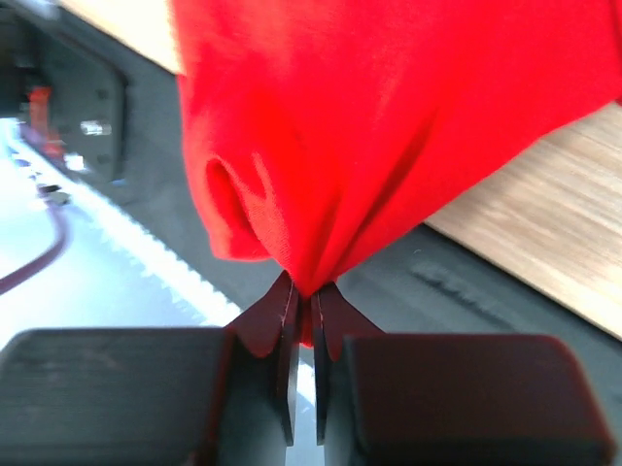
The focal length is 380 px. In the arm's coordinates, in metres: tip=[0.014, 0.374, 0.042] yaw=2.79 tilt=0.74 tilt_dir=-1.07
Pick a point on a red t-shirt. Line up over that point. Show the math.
Red t-shirt: at (321, 146)
Spot straight below the gripper: (340, 253)
Error right in the picture ≈ -0.001 m
Error up in the picture ≈ 0.051 m
Picture right, in the arm's axes = (cos(yaw), sin(yaw)) = (cos(2.79), sin(2.79)) = (-0.939, 0.344)
Picture up, in the arm's axes = (-sin(yaw), cos(yaw)) = (-0.344, -0.939)
Move = error right × picture right + error up × picture up = -0.001 × (-0.939, 0.344) + 0.051 × (-0.344, -0.939) = (-0.017, -0.048) m
Goal = tip + move = (0.014, 0.374) + (-0.017, -0.048) = (-0.003, 0.326) m
Distance to move = √((-0.017)² + (-0.048)²) = 0.051 m
Already lined up (within 0.02 m)? 0.051 ≥ 0.02, so no
